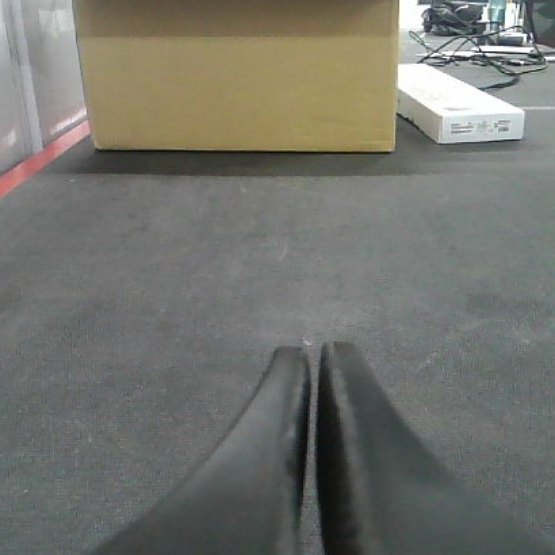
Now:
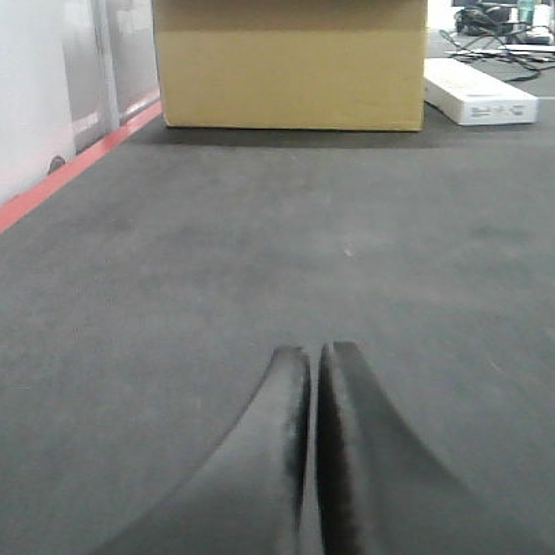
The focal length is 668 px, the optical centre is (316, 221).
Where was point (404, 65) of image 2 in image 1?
[372, 76]
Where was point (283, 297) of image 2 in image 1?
[214, 426]
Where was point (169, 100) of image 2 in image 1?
[98, 119]
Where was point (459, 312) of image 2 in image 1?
[464, 448]
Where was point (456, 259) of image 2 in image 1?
[451, 348]
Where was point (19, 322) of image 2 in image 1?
out of view
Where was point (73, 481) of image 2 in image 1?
out of view
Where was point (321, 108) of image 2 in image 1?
[278, 127]
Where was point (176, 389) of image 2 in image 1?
out of view
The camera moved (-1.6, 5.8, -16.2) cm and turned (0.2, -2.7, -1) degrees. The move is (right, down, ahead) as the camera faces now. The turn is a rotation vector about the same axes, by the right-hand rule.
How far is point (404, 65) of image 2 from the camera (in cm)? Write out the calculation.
In image 1: (372, 76)
Lens distortion: small
Without the rotation = (372, 76) rotated by (-0.2, 2.7, 1) degrees = (406, 79)
Shift in y = 79 - 65 = 14 px
Pixels from centre = 79 - 221 = -142 px
Depth = (focal length * move down - pixels from centre * move ahead) / shift = (668 * 5.8 - (-142) * (-16.2)) / 14 = (3874.4 - 2300.4) / 14 = 1574 / 14 = 112.4 cm
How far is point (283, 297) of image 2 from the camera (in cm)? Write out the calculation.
In image 1: (214, 426)
Lens distortion: small
Without the rotation = (214, 426) rotated by (-0.2, 2.7, 1) degrees = (242, 426)
Shift in y = 426 - 297 = 129 px
Pixels from centre = 426 - 221 = 205 px
Depth = (focal length * move down - pixels from centre * move ahead) / shift = (668 * 5.8 - 205 * (-16.2)) / 129 = (3874.4 - (-3321)) / 129 = 7195.4 / 129 = 55.8 cm
